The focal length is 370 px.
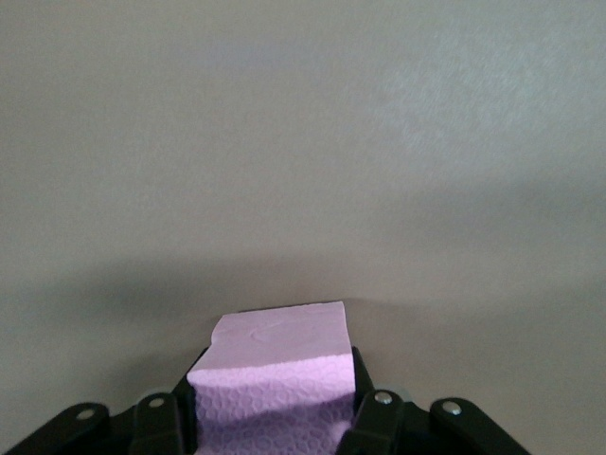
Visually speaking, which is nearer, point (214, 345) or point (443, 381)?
point (214, 345)

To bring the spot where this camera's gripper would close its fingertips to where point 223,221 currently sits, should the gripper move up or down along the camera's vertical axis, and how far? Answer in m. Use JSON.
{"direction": "up", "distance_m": 0.064}

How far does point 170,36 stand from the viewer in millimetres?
180

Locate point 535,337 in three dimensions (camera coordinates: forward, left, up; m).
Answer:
(0.183, -0.116, -0.055)

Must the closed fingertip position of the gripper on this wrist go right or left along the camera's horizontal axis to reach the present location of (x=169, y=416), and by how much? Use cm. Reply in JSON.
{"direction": "left", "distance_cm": 2.8}

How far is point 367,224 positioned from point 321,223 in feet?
0.076

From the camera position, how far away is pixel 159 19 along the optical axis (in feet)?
0.589

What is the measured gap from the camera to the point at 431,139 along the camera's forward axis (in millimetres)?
177

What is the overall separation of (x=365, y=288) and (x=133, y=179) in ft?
0.431

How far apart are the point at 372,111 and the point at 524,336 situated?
0.136 metres

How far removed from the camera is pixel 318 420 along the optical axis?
112mm

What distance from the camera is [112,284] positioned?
0.637ft

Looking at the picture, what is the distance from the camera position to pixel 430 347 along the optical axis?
18.7 centimetres

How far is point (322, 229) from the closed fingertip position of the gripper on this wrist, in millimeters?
66

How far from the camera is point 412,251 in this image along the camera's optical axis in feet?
0.599

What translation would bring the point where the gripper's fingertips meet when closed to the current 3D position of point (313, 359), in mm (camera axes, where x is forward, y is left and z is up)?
(-49, -13, 19)

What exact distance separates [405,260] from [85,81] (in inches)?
7.31

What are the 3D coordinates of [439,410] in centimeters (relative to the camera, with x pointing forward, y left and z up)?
(10.5, -3.9, -5.3)

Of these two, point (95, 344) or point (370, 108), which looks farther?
point (95, 344)

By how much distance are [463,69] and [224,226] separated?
139mm

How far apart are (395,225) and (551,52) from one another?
108 millimetres

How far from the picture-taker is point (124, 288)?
194 millimetres

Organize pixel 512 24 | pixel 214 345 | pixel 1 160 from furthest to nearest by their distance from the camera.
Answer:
pixel 1 160, pixel 512 24, pixel 214 345

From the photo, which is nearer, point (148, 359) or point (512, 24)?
point (512, 24)

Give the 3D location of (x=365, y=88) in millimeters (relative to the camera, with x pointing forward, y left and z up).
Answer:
(177, -29, 68)

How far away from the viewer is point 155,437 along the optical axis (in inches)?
3.54

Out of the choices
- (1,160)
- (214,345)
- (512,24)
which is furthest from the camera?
(1,160)
